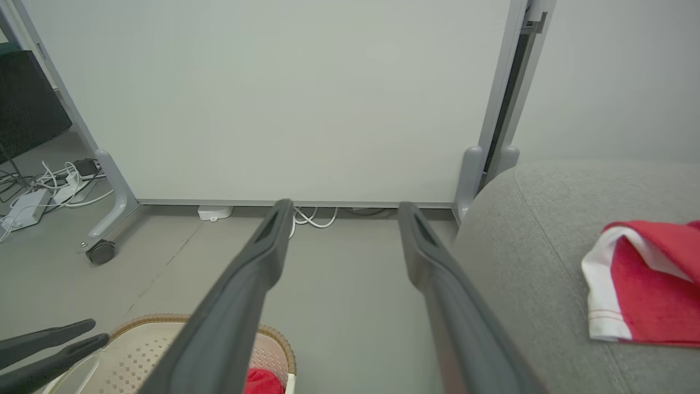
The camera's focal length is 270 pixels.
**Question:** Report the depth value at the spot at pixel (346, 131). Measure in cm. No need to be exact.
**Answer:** ~61 cm

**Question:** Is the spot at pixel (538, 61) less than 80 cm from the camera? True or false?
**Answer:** true

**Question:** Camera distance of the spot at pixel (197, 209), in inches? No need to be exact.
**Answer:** ~34 in

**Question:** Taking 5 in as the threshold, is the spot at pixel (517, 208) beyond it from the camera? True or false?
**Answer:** true

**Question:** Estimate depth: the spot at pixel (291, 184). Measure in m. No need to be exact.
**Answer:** ~0.70 m

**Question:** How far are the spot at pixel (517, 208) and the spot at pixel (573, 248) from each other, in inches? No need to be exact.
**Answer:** ~3 in

